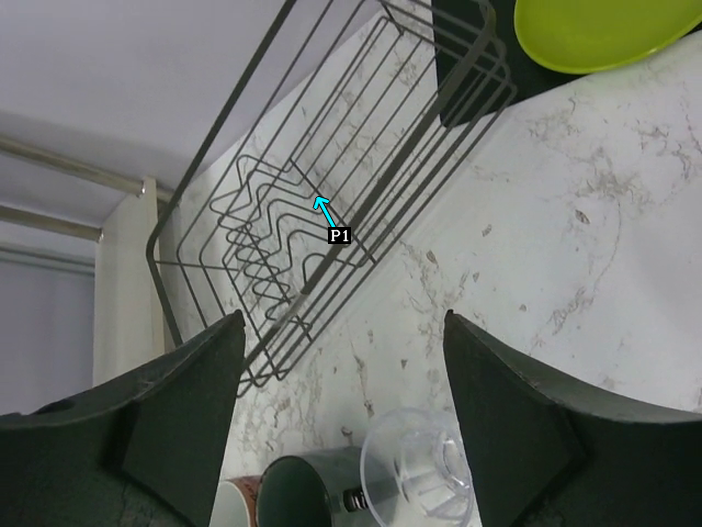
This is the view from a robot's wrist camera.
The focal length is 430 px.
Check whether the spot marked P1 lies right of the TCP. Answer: No.
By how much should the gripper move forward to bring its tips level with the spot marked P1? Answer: 31.2 centimeters.
